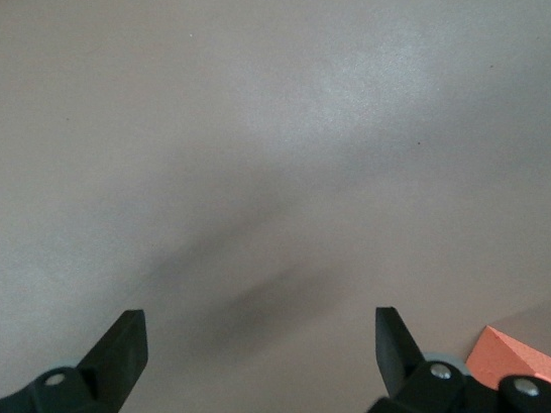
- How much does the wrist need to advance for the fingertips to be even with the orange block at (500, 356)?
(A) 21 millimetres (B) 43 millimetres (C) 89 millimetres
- C
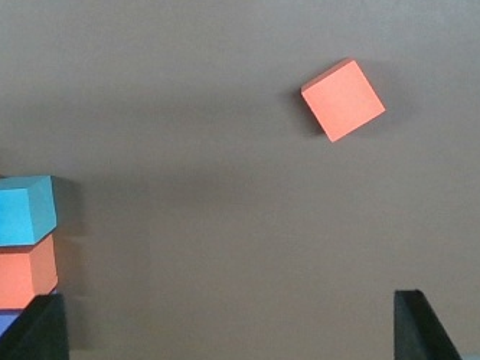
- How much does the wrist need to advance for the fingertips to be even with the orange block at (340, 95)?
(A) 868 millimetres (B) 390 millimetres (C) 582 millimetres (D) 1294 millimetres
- B
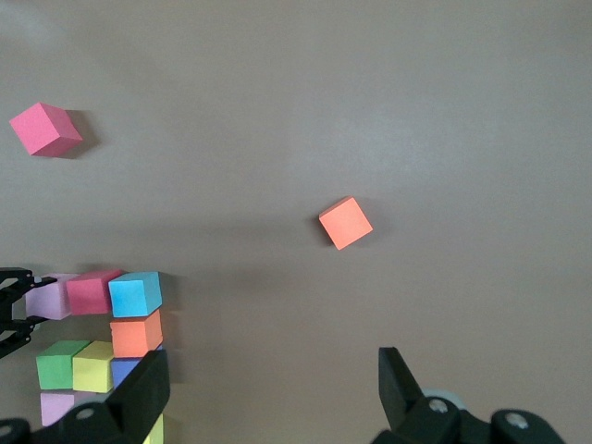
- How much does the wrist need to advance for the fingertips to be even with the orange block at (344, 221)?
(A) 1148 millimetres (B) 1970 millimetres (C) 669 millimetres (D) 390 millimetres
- D
